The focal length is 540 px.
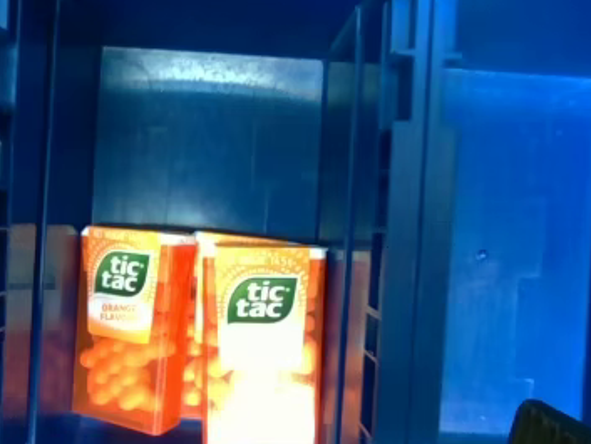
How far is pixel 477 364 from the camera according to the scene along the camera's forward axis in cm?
20.3

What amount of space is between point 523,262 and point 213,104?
125mm

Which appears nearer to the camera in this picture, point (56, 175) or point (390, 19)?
point (390, 19)

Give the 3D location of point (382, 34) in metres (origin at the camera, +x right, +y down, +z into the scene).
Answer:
(0.020, -0.043, 0.129)

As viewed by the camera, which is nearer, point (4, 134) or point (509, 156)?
point (4, 134)

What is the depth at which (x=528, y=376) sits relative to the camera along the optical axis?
0.21 meters

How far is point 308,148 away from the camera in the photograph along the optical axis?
0.19 meters

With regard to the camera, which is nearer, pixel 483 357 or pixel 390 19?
pixel 390 19

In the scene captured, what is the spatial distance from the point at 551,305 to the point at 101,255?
0.16 metres

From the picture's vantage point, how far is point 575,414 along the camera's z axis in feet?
0.68

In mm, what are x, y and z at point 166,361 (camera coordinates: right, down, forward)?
(-39, 42, 161)

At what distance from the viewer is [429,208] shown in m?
0.12

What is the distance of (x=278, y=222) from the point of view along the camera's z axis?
0.19m

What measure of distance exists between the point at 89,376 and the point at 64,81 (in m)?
0.09

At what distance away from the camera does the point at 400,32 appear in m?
0.12

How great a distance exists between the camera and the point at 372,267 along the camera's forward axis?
0.12 m

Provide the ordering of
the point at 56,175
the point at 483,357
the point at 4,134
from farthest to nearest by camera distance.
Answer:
the point at 483,357
the point at 56,175
the point at 4,134

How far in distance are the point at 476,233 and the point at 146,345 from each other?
122mm

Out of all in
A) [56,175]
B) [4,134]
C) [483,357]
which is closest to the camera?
[4,134]

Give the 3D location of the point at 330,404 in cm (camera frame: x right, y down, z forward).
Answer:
(1.0, 5.3, 15.7)

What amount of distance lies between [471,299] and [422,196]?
98mm

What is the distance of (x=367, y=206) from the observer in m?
0.14

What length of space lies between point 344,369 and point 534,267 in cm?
9.8
